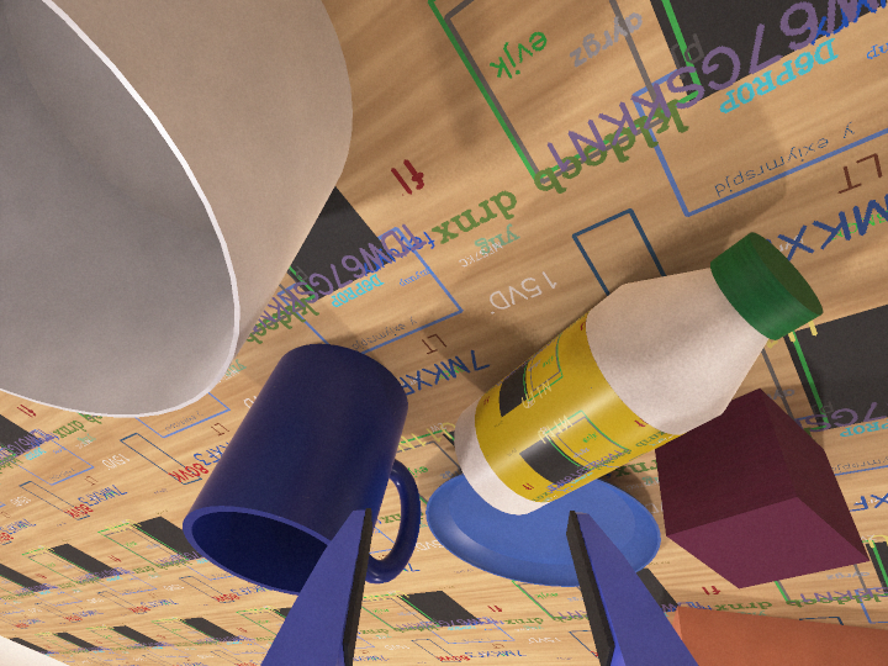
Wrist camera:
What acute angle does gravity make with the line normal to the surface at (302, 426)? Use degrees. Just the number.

89

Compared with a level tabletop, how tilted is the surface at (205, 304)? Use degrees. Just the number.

87

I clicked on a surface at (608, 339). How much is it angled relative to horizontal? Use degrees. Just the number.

66

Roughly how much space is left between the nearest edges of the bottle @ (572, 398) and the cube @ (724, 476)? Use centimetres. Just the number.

3.1

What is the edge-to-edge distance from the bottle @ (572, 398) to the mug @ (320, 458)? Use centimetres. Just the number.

3.1

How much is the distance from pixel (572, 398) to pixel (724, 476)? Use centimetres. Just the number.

8.0

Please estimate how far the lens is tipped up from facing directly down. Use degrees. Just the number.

43

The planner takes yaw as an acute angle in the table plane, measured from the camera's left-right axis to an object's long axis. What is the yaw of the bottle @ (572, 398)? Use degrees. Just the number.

56

